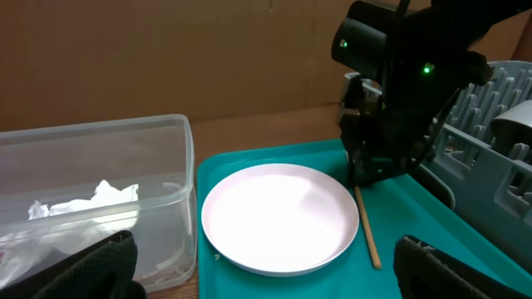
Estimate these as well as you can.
Can you estimate how wide the plate seen at 279,212 actually is? Reply in plain English.
Roughly 7.1 inches.
Which is closer to the camera if you compare the chopstick seen at 371,246 and the plate seen at 279,212? Reply in plain English.
The chopstick is closest.
